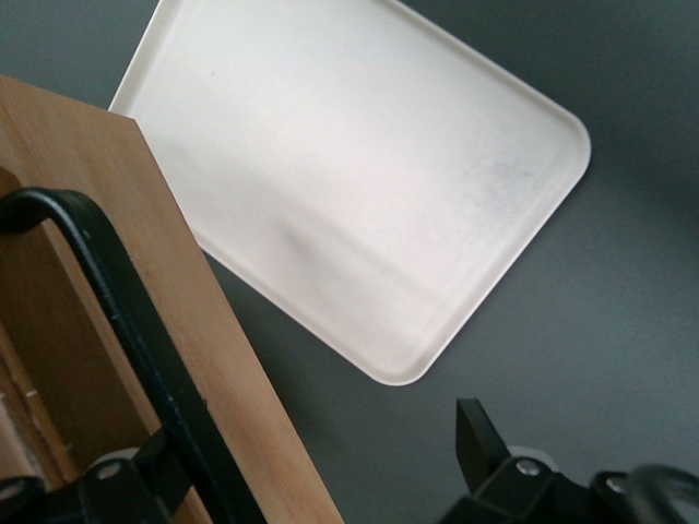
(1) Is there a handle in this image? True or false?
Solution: True
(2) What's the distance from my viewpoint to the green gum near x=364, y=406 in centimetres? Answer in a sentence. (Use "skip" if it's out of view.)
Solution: skip
